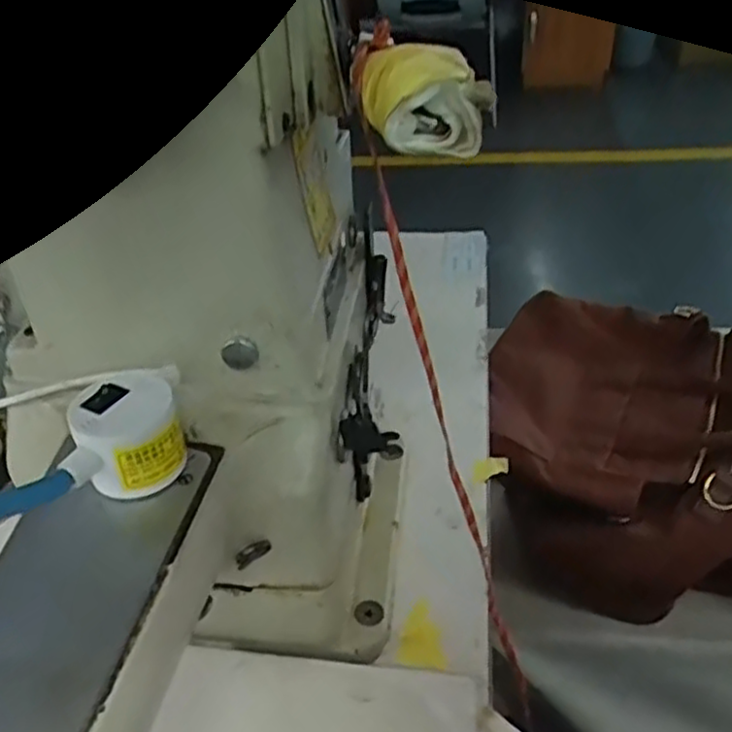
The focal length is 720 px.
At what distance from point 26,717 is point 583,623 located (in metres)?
0.52

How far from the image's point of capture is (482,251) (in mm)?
700

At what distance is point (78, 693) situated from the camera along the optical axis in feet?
0.66

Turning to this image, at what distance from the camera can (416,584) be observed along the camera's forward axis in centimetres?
40.8

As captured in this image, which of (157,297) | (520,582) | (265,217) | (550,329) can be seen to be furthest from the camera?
(550,329)

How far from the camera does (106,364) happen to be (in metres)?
0.30

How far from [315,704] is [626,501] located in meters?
0.36

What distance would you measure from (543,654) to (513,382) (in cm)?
25.1

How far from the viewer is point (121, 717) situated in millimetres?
207

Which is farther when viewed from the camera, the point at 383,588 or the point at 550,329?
the point at 550,329

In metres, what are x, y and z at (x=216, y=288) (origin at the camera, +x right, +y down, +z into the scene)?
(-0.059, -0.030, 0.282)

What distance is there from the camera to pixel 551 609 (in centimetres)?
62.6

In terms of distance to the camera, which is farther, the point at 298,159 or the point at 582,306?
the point at 582,306

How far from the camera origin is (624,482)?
59.9 cm

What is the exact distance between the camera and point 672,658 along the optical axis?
1.987 ft

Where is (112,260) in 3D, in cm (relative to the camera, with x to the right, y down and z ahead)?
(-10.2, -4.2, 28.7)

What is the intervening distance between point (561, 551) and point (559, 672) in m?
0.11

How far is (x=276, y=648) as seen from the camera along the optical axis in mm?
361

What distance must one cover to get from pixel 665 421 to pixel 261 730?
0.50m

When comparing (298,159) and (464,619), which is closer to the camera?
(298,159)

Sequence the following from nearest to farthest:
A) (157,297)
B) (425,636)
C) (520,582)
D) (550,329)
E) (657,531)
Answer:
(157,297) < (425,636) < (657,531) < (520,582) < (550,329)

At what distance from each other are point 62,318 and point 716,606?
57.4cm

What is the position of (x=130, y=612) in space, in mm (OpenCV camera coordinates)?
(-73, 77, 224)
